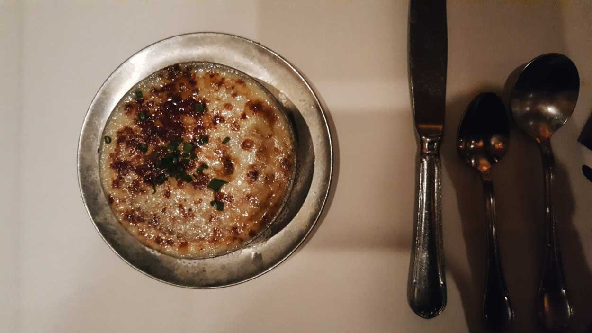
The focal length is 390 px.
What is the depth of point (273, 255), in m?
0.227
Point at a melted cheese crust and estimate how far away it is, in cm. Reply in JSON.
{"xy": [229, 162], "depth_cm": 21.3}
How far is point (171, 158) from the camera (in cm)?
21.3
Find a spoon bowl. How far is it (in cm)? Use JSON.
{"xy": [545, 94], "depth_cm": 23.4}
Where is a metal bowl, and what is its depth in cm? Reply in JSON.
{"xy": [300, 191], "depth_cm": 23.0}
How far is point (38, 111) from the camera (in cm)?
24.6
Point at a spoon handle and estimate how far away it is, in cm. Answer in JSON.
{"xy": [552, 262], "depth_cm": 21.8}
